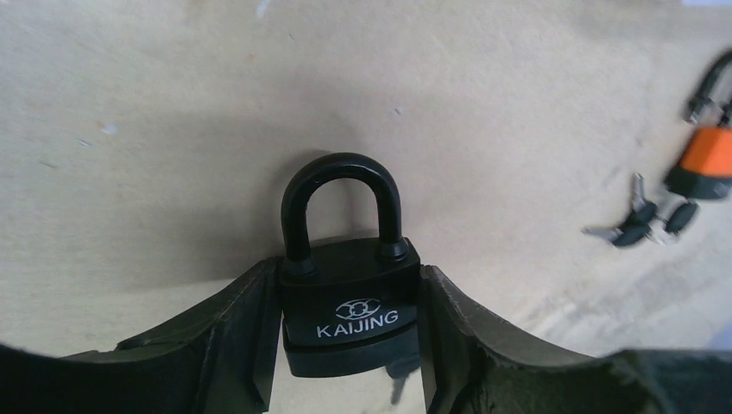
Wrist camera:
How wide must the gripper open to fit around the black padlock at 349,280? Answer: Maybe 5.0 cm.
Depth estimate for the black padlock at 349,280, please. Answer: It's roughly 12.9 cm from the lens.
